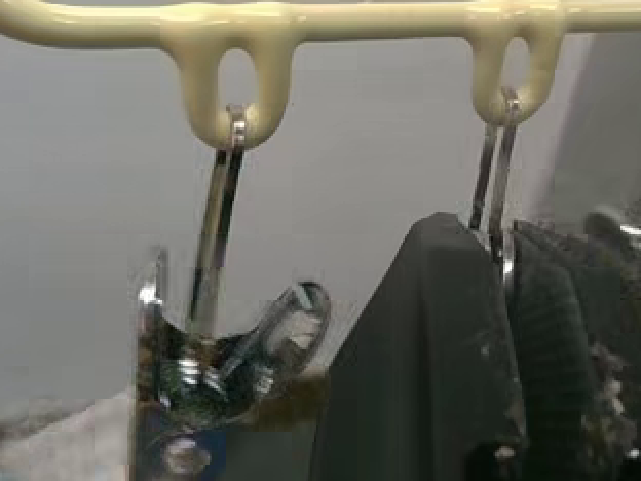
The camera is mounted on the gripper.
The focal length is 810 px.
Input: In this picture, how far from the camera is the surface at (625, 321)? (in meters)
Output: 0.073 m
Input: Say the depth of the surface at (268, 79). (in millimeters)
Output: 116 mm
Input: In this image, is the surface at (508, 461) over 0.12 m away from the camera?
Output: no
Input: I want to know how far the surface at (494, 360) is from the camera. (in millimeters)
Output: 68 mm
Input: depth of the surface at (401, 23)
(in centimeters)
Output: 11.3 cm
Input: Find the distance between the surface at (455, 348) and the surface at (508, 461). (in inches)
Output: 0.4 in
